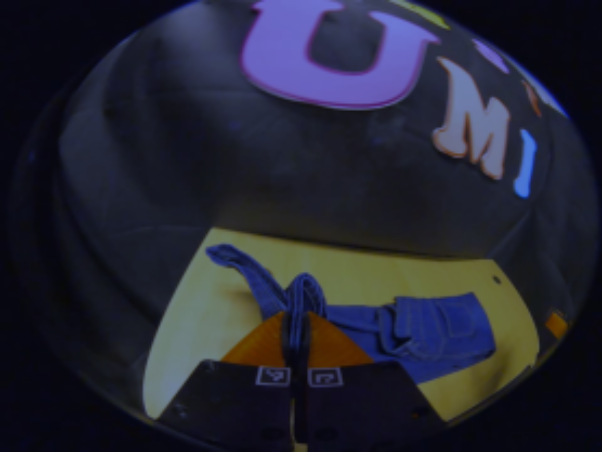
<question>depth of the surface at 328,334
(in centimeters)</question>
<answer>9.6</answer>
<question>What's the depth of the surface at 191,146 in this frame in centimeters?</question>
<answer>27.7</answer>
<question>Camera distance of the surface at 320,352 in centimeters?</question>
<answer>8.1</answer>
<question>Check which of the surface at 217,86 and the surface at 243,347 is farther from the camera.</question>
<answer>surface at 217,86</answer>
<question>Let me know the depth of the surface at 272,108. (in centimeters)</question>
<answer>25.7</answer>
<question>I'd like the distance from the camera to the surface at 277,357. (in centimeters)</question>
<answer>7.5</answer>
